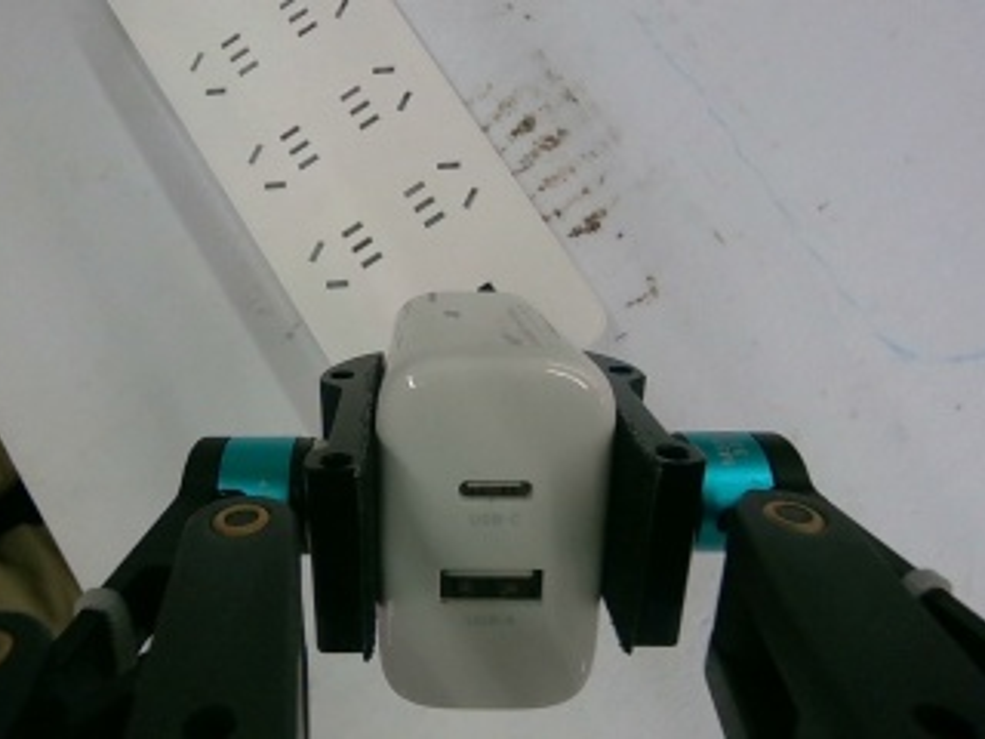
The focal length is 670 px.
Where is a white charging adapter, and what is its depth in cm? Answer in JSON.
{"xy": [494, 426], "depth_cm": 8.1}
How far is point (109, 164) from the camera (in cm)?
27.0
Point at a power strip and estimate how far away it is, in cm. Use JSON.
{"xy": [380, 204], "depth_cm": 22.9}
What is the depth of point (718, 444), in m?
0.09
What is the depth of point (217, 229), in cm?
26.4
